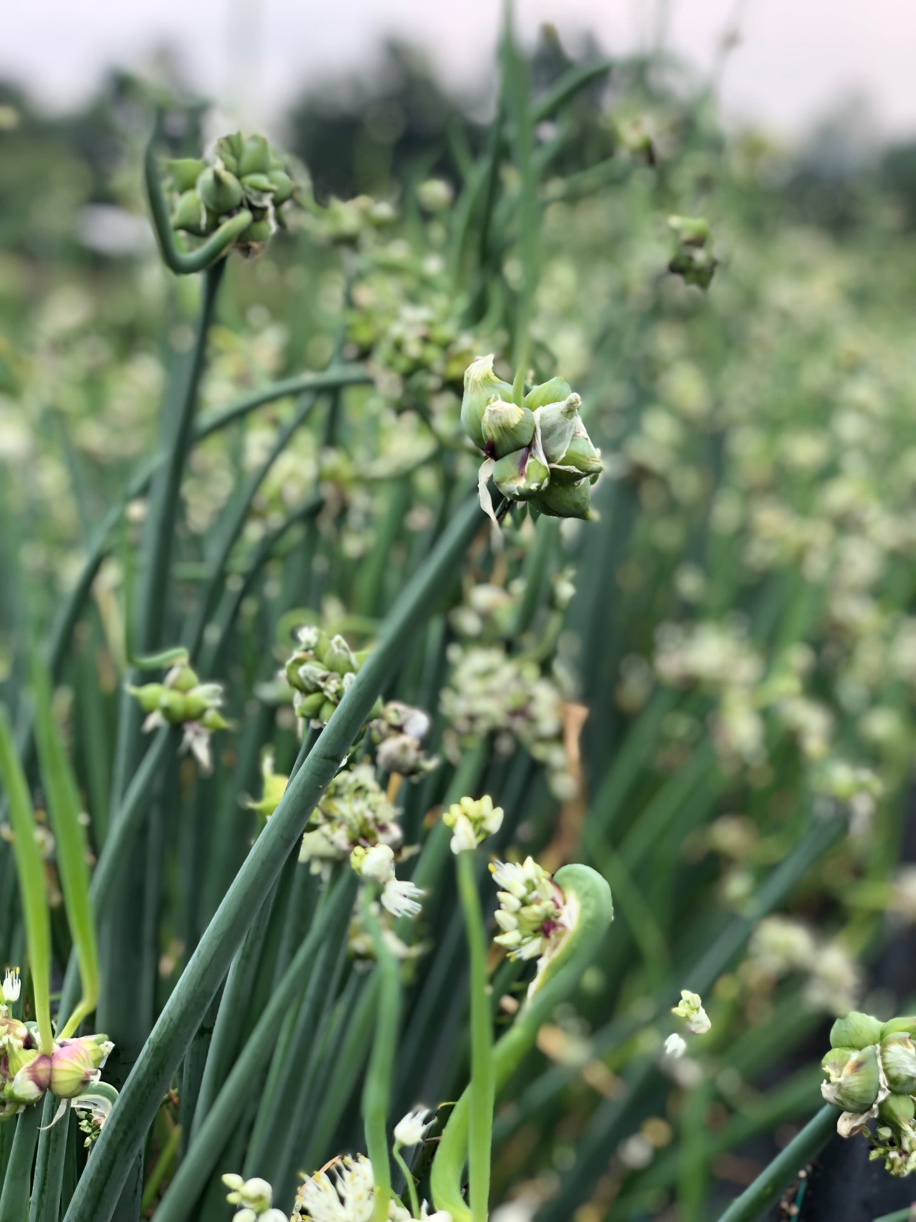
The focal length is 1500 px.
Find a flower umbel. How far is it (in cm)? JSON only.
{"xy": [349, 819], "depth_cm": 41.8}
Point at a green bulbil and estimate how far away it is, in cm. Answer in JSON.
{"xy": [480, 396], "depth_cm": 35.1}
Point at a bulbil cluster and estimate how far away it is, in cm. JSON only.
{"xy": [530, 442], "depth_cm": 34.2}
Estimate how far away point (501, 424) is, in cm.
33.9
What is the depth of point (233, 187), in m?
0.449
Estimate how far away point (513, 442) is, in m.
0.341
